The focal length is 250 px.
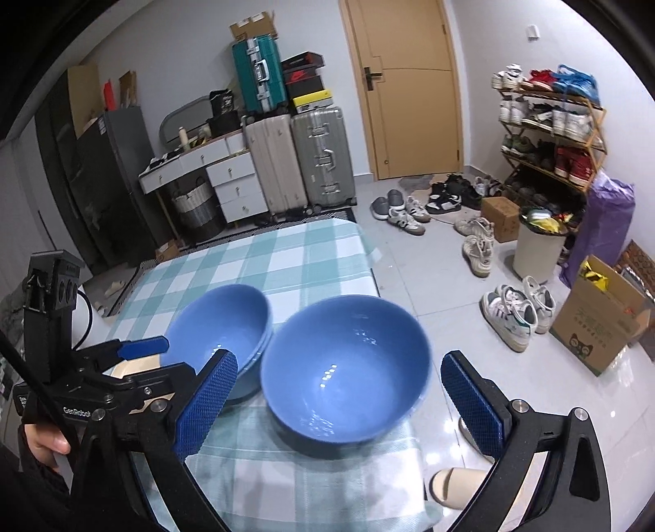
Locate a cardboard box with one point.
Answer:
(597, 319)

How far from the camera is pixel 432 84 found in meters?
1.762

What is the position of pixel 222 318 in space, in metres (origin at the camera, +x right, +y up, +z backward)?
(-0.197, -0.062, -0.387)

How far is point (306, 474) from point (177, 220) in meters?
2.542

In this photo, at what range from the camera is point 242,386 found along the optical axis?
11.04 inches

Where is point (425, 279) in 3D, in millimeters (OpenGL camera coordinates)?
(426, 11, -1197)

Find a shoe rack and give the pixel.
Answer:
(548, 134)

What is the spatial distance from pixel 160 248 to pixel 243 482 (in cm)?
238.9

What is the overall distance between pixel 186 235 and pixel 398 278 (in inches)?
80.60

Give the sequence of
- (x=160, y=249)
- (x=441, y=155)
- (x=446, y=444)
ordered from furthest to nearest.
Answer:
(x=441, y=155) → (x=160, y=249) → (x=446, y=444)

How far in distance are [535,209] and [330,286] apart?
3.502 ft

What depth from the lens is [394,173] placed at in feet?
7.843

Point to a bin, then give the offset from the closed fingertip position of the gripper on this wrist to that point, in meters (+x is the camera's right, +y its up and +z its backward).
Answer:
[536, 246], offset (0.912, 0.201, -0.759)

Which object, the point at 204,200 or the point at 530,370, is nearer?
the point at 530,370

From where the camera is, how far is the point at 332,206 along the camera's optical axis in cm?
199.0

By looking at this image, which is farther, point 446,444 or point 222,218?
point 222,218

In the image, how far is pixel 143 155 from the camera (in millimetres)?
1663

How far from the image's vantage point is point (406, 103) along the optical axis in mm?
1916

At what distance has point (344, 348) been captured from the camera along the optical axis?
13.11 inches

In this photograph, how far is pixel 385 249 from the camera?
56.63 inches
